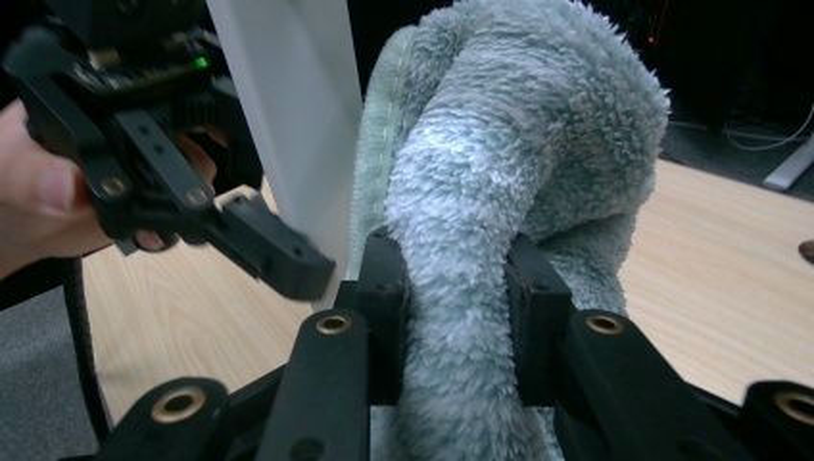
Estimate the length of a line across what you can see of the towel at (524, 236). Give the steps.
Actual size ≈ 7.9 cm
Endpoints: (352, 210), (626, 252)
Size in pixels = sqrt((626 - 352)^2 + (252 - 210)^2) = 277 px
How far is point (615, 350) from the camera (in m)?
0.063
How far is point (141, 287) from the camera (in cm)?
40.9
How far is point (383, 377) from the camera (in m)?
0.075
